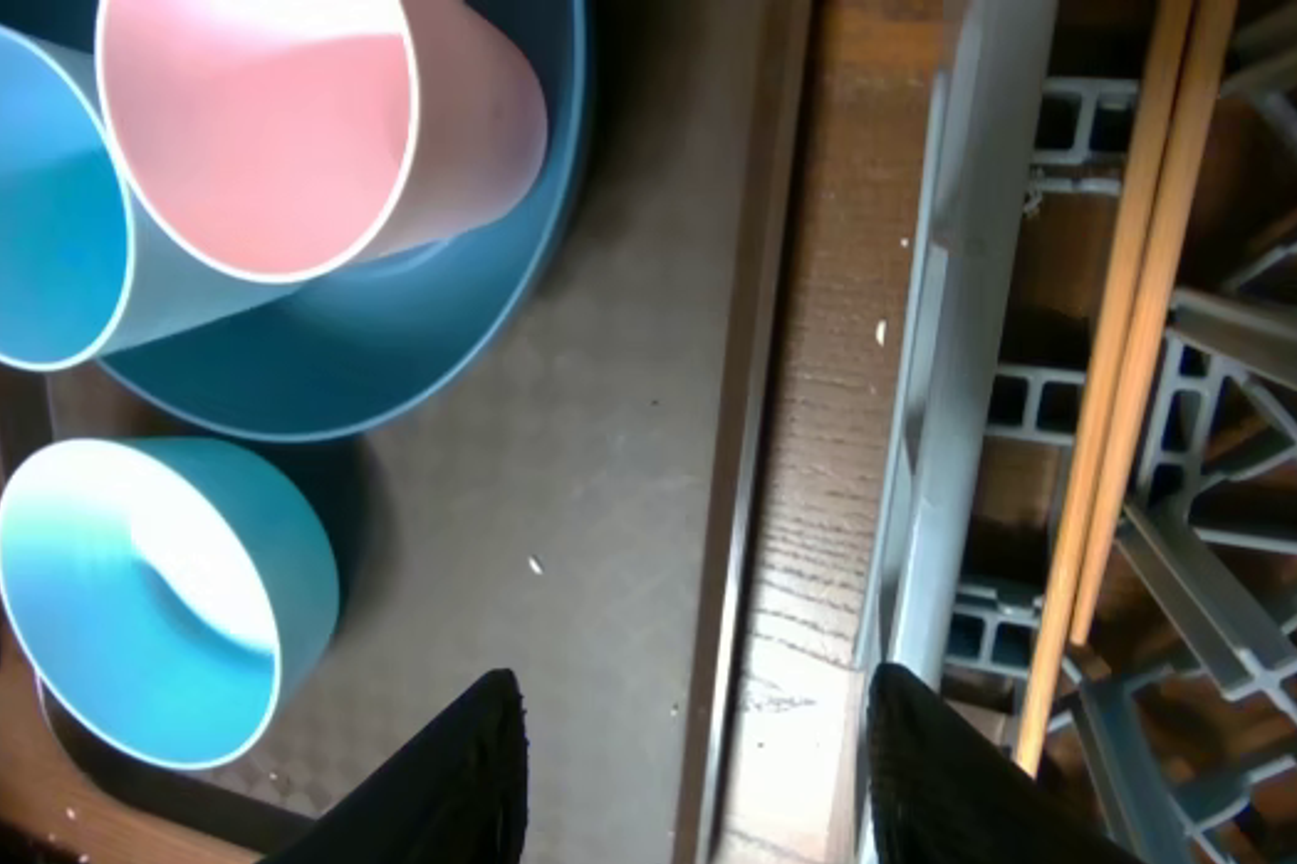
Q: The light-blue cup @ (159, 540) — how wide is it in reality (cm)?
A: 11.7
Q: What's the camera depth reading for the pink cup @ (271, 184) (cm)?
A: 18.4
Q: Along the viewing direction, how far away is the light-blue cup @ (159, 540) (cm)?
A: 31.4
